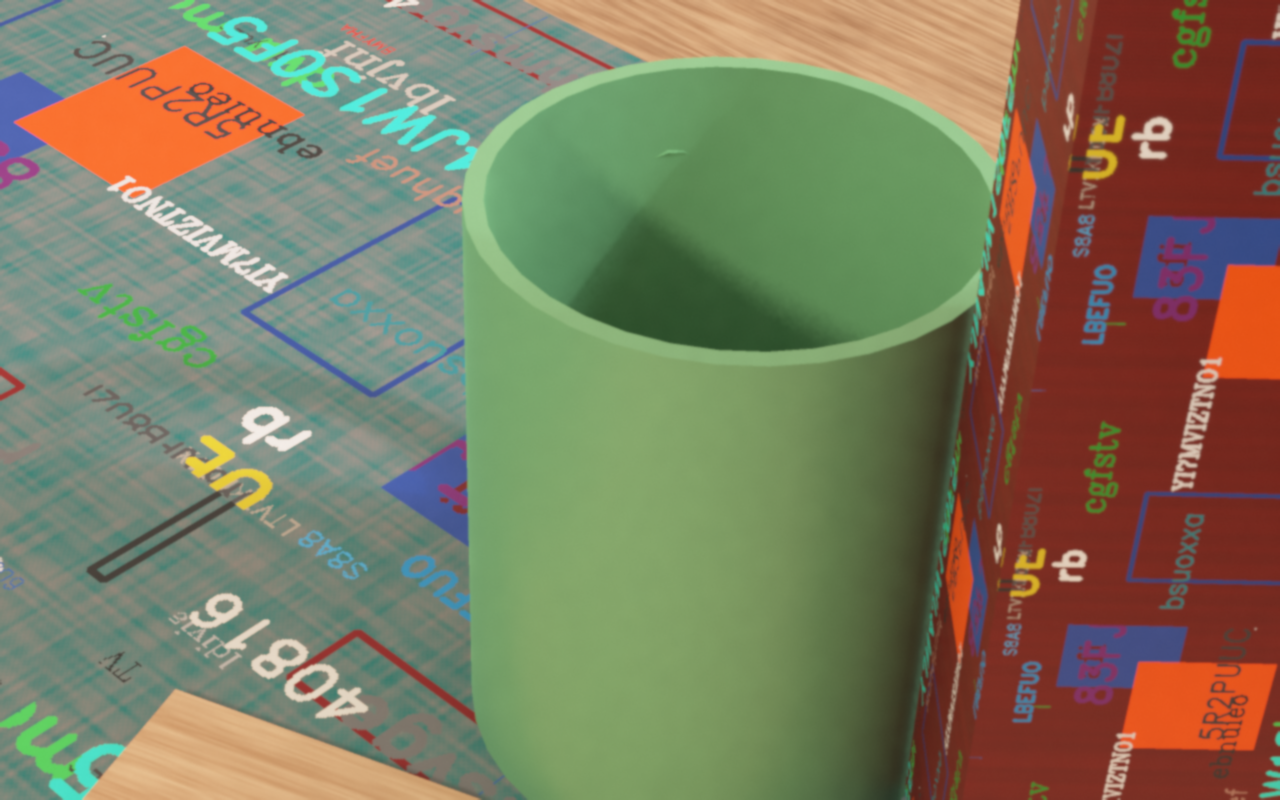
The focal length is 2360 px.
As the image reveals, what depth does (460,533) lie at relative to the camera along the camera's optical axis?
0.42m

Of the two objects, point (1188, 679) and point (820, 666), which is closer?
point (1188, 679)

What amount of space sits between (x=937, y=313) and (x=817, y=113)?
0.06 metres

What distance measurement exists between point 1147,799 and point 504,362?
0.340ft

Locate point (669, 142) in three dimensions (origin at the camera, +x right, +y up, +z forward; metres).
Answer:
(0.005, 0.040, 0.364)

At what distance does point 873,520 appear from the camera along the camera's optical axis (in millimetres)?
322

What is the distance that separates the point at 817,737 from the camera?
345 millimetres

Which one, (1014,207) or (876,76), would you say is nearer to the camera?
(1014,207)

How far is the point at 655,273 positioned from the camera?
0.38 meters

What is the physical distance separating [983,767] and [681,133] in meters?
0.11

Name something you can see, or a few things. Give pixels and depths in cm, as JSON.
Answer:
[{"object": "mug", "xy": [703, 484], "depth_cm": 31.2}]

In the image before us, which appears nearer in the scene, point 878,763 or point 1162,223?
point 1162,223

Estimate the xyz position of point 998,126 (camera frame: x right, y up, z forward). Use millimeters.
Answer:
(279, 212, 1832)

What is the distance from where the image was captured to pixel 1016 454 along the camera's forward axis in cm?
27.8

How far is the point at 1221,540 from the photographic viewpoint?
0.931 feet

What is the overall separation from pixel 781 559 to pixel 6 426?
179 millimetres

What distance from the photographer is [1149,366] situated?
267 mm

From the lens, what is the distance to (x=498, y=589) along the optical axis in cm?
34.9
